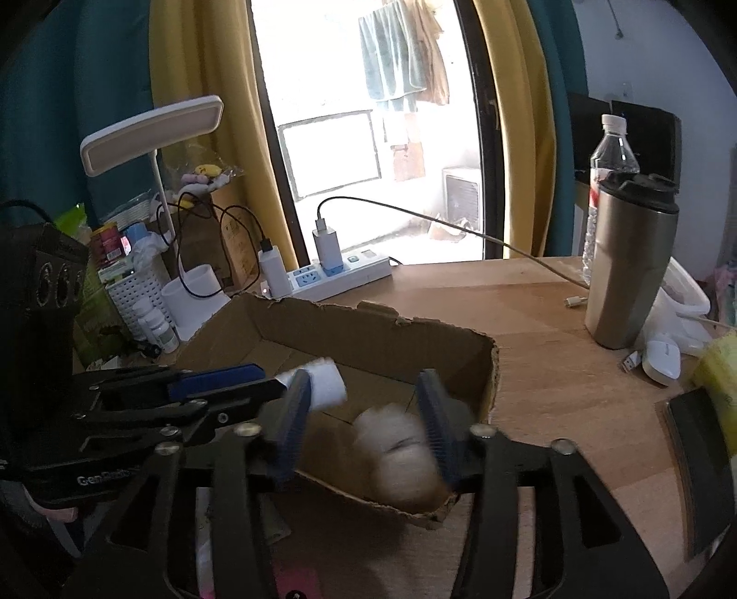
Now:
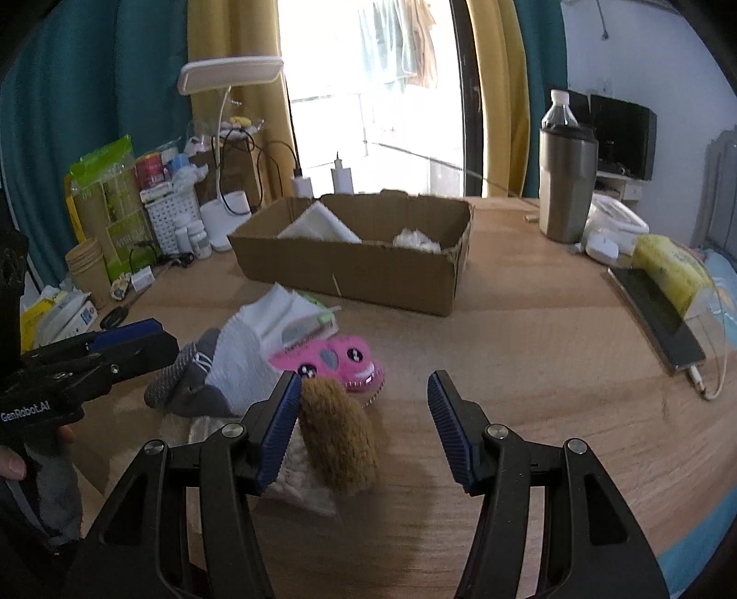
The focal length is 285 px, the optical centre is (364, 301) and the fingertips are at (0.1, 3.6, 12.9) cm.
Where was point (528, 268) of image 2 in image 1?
[569, 416]
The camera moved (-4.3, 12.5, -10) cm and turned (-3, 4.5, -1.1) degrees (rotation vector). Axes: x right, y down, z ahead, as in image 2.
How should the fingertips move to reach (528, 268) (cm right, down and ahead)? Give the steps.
Match in image 1: (569, 416)
Lens distortion: too large to triangulate
Depth ≈ 29.0 cm
Right of the camera ≈ 19.1 cm
Down from the camera ≈ -3.8 cm
Offset = (right, down, depth) - fingertips = (19.1, -3.8, 29.0) - (0.1, 3.6, 12.9) = (19.0, -7.4, 16.1) cm
Between the fingers? no
